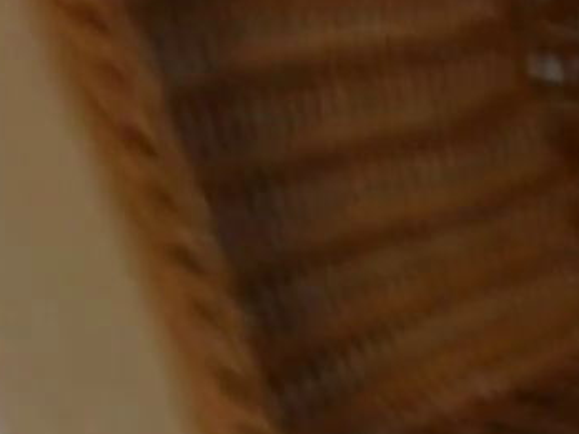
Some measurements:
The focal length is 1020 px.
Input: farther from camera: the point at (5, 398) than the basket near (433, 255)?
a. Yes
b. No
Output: b
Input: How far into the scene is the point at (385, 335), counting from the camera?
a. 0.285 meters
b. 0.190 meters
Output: a
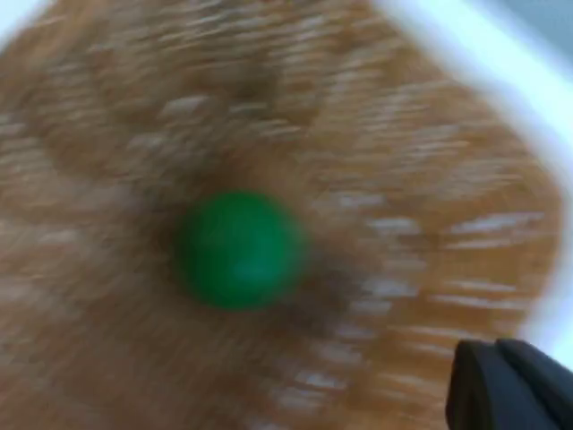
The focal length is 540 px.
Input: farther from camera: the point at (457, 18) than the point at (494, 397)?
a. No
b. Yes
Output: b
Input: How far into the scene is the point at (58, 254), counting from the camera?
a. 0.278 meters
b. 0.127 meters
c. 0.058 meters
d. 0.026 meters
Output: a
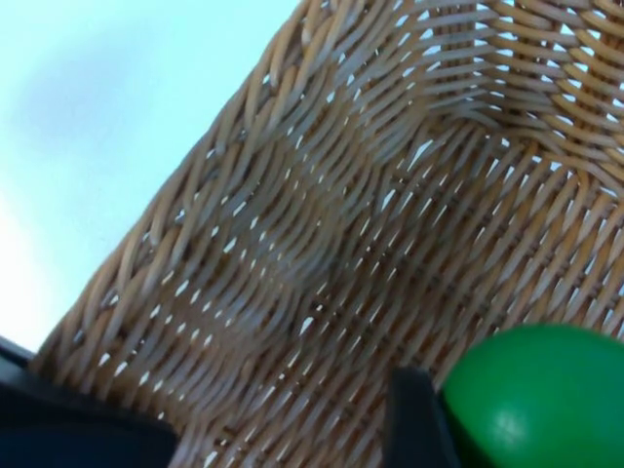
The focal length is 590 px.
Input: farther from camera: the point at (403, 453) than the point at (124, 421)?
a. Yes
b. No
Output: b
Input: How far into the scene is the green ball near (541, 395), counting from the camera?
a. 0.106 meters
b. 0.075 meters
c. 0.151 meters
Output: a
